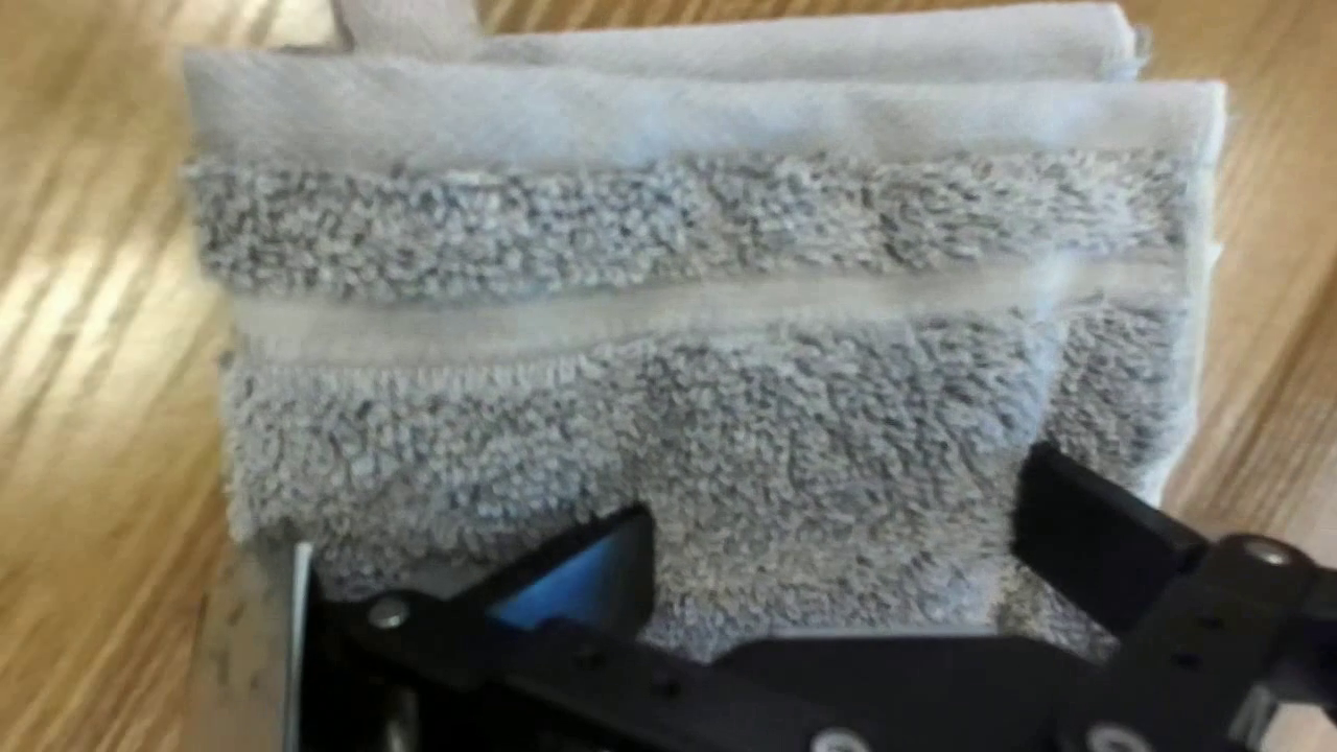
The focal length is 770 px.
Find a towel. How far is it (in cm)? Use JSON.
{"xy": [731, 407], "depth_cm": 12.9}
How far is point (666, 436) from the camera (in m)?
0.130
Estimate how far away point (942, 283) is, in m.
0.131
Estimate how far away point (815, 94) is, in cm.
12.2
